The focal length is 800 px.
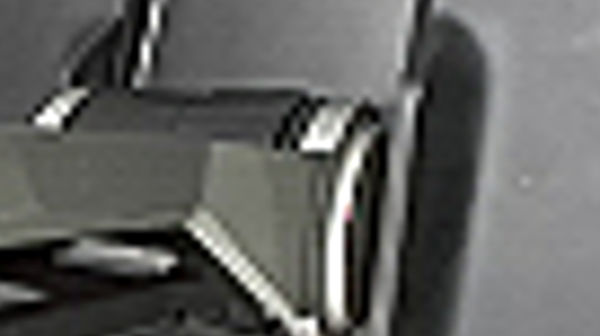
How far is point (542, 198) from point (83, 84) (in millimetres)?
283

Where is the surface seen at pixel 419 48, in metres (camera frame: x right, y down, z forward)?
(0.059, -0.062, 0.437)

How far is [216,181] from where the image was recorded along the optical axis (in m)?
0.30

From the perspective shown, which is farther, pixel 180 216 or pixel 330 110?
pixel 330 110

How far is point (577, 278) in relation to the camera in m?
0.40

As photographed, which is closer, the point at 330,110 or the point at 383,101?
the point at 330,110

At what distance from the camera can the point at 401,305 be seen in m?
0.41

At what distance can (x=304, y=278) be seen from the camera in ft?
1.16

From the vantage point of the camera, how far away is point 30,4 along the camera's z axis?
54.3 centimetres

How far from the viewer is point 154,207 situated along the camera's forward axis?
0.26m

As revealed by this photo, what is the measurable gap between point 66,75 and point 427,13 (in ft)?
0.77

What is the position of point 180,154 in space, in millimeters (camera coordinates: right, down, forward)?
(-41, -5, 275)

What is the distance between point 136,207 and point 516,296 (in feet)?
0.72

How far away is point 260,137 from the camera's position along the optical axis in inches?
14.56

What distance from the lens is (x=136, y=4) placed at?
0.52 metres

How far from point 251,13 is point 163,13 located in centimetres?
6.4

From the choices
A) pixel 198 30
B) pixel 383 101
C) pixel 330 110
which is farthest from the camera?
pixel 198 30

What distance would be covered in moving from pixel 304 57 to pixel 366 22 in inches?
1.64

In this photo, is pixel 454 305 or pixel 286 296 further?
pixel 454 305

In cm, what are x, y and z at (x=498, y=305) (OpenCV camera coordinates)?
(9.3, 6.6, 40.4)

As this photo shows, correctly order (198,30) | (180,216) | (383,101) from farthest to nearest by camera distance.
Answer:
(198,30)
(383,101)
(180,216)

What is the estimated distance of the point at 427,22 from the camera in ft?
1.43

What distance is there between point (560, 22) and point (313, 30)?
0.468 feet
